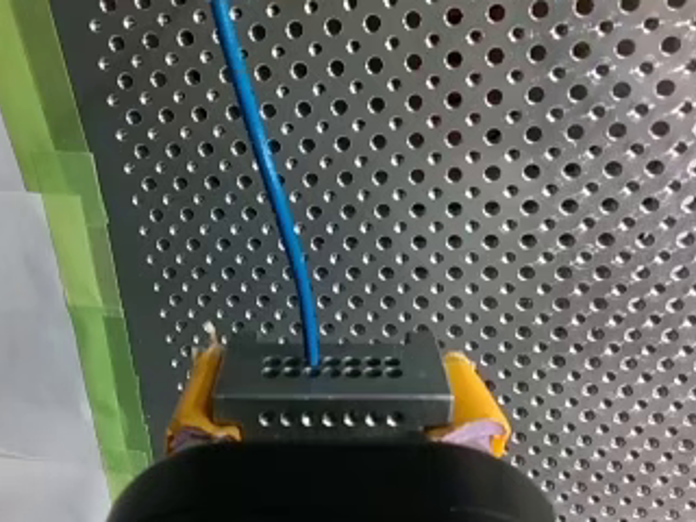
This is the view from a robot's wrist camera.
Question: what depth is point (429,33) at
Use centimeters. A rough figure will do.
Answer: 33 cm

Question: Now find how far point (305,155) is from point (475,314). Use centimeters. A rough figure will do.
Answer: 14 cm

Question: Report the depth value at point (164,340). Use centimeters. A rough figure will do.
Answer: 44 cm

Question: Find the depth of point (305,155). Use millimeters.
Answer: 370 mm

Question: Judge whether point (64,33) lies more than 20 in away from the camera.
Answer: no

